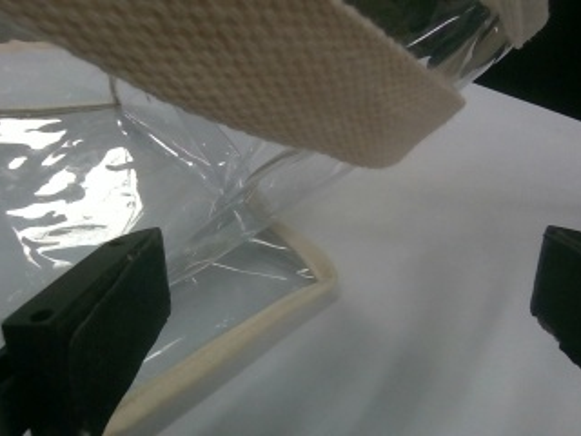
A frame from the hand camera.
Question: What's the distance to the point at (x=62, y=140) from the camera position? Roughly is fine. Tell me briefly.
Answer: 260 millimetres.

Question: What's the distance to the point at (x=521, y=406) from the camera position? Roughly is fine. Tell me briefly.
Answer: 159 millimetres.

Question: What's the distance to the point at (x=496, y=266) from the camera position? Roughly is fine. Tell me briefly.
Answer: 232 millimetres.

Question: What's the distance to the point at (x=512, y=124) from the camera position? Roughly is fine. Tell me briefly.
Answer: 452 millimetres.

Question: What's the distance to the point at (x=452, y=309) from the camera position? Roughly is fine. Tell me briefly.
Answer: 196 millimetres.

Question: What's the distance to the point at (x=46, y=206) from the camera position? Roughly is fine. Tell me briefly.
Answer: 208 millimetres.

Question: Given 150 millimetres, is the point at (x=158, y=124) nearer the camera than that?
Answer: no

